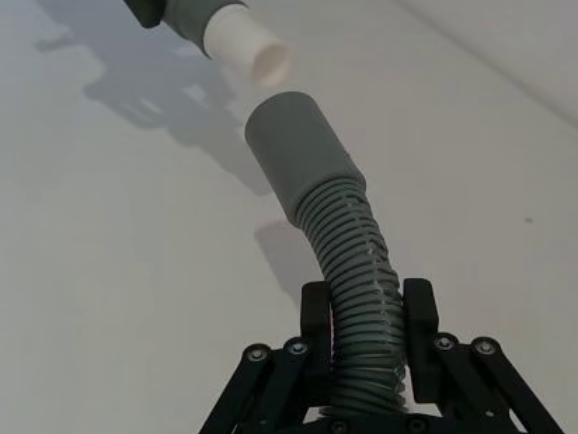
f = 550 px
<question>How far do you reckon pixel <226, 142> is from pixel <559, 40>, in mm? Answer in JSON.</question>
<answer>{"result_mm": 359}</answer>
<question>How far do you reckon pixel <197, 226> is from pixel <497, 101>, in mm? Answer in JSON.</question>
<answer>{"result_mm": 339}</answer>
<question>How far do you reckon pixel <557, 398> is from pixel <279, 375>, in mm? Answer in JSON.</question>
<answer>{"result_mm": 232}</answer>
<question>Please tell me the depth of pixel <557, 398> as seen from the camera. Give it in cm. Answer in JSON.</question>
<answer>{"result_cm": 30.3}</answer>
